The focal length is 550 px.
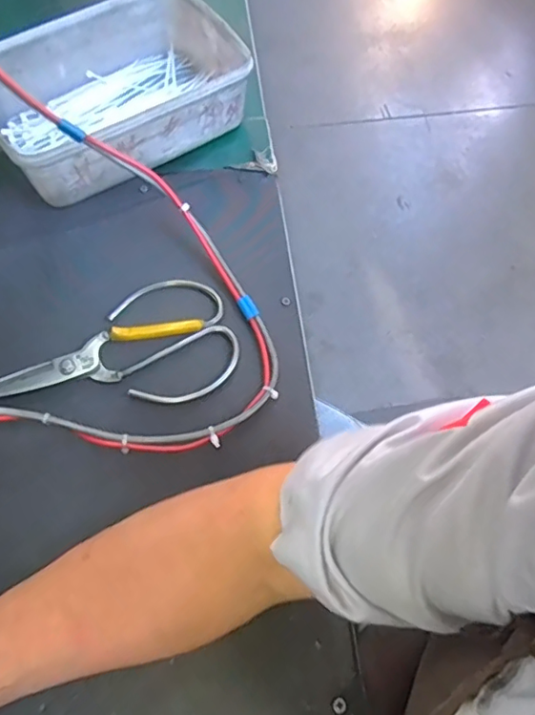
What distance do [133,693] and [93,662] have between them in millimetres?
58

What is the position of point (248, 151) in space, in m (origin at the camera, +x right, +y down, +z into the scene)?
(-0.018, -0.195, 0.514)

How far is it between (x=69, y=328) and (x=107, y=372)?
0.06 metres

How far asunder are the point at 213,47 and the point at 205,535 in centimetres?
45.1

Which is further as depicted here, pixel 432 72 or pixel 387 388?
pixel 432 72

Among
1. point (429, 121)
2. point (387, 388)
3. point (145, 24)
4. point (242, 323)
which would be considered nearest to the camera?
point (242, 323)

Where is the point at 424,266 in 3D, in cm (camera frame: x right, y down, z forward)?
(38.3, -22.2, 134.3)

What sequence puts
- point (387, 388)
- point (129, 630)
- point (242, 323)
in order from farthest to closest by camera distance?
1. point (387, 388)
2. point (242, 323)
3. point (129, 630)

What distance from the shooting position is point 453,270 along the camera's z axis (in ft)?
4.37

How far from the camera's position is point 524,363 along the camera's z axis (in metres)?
1.23

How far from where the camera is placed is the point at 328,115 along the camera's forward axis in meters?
1.66

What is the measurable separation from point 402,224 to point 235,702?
1240 millimetres

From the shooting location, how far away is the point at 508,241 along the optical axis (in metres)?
1.38

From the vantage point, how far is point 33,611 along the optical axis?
0.29 metres

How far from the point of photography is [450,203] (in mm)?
1421

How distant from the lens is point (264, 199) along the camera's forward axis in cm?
49.2

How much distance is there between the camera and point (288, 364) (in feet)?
1.37

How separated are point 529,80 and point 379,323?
0.99 meters

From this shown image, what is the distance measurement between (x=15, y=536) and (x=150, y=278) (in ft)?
0.71

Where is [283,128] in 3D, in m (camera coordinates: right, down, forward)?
(0.046, -0.649, 1.536)

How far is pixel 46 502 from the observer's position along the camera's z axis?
14.98 inches

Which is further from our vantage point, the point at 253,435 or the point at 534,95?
the point at 534,95

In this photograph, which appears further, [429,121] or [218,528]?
[429,121]
